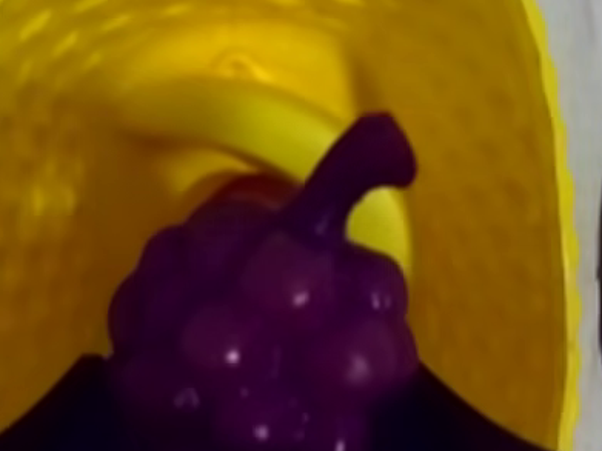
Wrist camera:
Give me the range from the camera to the banana at <245, 117>. Use millimeters. No need to be exact. Tell me briefly. Answer: Looks like 243mm.
Looking at this photo, what's the depth of the spot at <200, 86> in millimeters? No need to be exact. Tell me briefly. Answer: Roughly 247mm.
Depth reading at the spot at <559, 68> in millimeters? No need to be exact. Tell me briefly. Answer: Roughly 278mm from the viewpoint.
